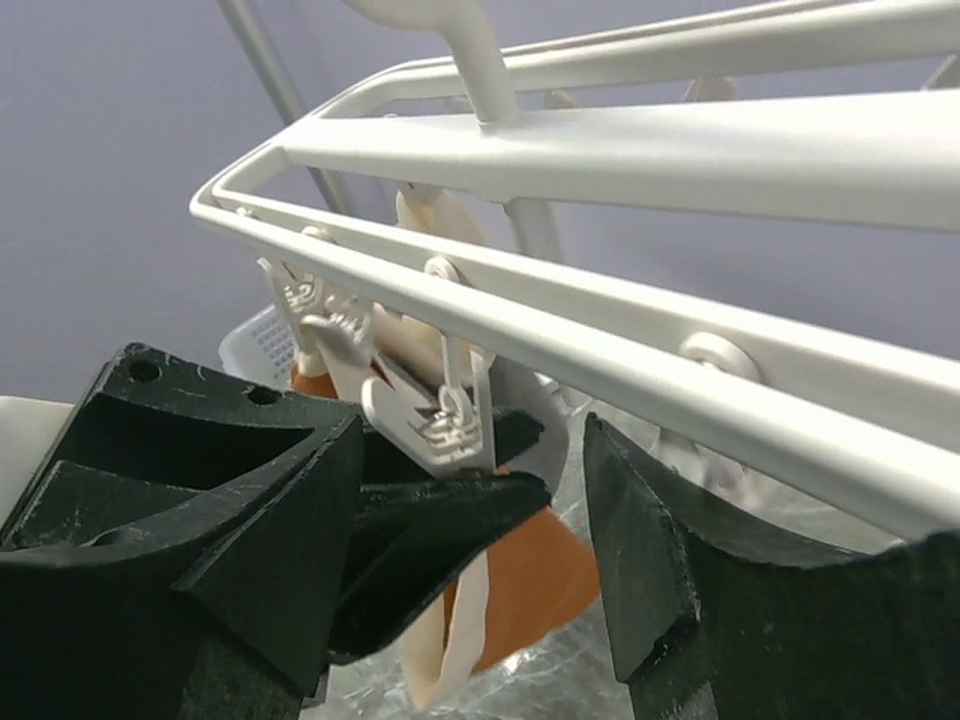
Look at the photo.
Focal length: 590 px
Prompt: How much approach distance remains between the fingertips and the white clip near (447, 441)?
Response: 0.5 cm

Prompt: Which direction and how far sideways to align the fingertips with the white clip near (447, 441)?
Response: left 0.7 cm

